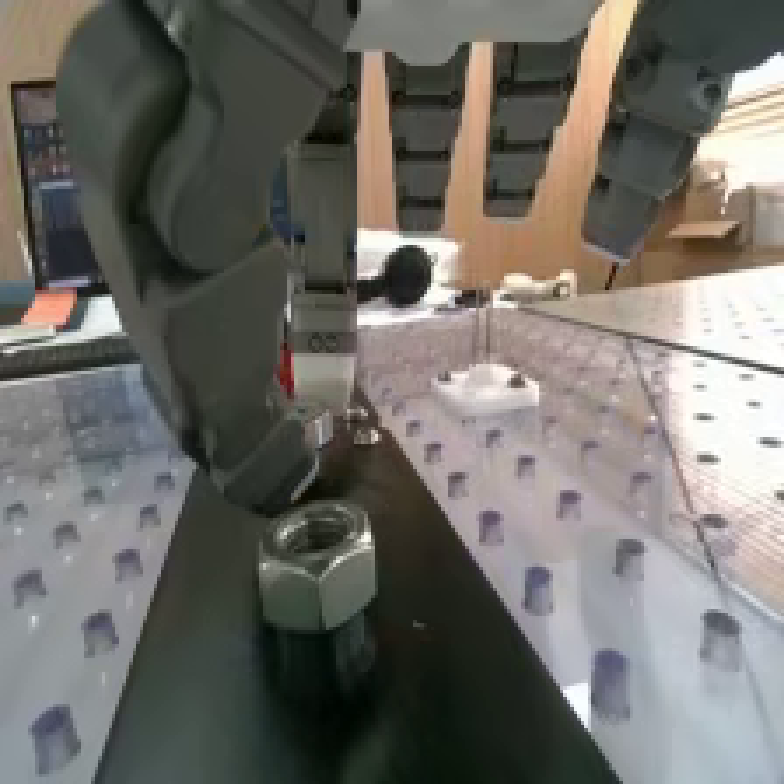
would the monitor travel farther from the camera or closer to it on its way to the hex nut?
closer
The hex nut stays where it is. Does the monitor need to be moved left or right to reach it?
right
To get to the hex nut, what vertical direction in the photo does the monitor need to move in?
down
